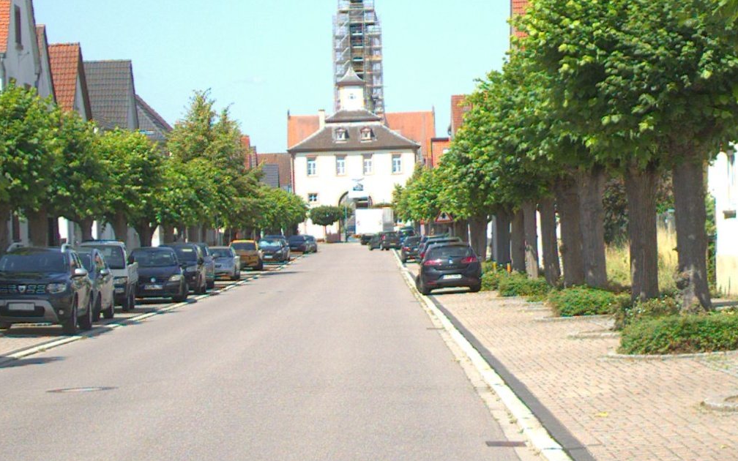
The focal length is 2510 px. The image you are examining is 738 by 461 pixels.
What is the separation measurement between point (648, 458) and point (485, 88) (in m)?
36.6

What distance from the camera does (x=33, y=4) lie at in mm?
77998

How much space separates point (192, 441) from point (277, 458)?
1.47 metres

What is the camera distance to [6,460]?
1754cm

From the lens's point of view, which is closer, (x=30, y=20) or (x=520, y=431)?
(x=520, y=431)

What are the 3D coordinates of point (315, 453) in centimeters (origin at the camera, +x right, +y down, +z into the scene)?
(-37, 155, 1758)

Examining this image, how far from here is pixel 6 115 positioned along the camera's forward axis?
4409cm

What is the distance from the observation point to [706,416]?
63.2 feet

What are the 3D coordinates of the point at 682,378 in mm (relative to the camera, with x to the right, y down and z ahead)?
(2993, 1406, 23895)

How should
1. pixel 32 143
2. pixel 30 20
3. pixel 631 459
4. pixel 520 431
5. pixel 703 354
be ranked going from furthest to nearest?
pixel 30 20
pixel 32 143
pixel 703 354
pixel 520 431
pixel 631 459

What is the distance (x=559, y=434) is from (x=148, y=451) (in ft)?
10.6

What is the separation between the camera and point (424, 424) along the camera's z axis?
20.0 m

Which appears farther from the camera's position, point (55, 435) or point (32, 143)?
point (32, 143)

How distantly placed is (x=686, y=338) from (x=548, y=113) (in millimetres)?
7839

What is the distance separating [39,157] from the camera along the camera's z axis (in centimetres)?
5024

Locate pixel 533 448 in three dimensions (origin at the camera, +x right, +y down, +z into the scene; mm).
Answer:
(1187, 1560, 18046)

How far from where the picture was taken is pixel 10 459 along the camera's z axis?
17.7 metres

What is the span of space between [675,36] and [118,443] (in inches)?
447

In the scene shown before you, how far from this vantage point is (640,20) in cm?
2873

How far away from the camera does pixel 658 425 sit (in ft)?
62.1

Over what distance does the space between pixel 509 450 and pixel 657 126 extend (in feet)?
38.3

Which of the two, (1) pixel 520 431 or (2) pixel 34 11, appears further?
(2) pixel 34 11

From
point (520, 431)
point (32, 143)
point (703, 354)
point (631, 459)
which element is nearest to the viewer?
point (631, 459)
